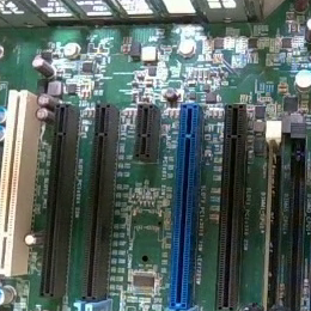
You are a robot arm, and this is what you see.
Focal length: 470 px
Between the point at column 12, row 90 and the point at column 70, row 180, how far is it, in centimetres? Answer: 4.9 cm.
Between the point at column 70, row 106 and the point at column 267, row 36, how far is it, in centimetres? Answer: 9.7 cm.
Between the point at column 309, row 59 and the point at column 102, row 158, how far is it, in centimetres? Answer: 10.5 cm.
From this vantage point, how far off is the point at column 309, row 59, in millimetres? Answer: 209 mm.
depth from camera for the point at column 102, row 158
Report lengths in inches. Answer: 8.8 in.
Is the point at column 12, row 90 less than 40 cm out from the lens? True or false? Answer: True.
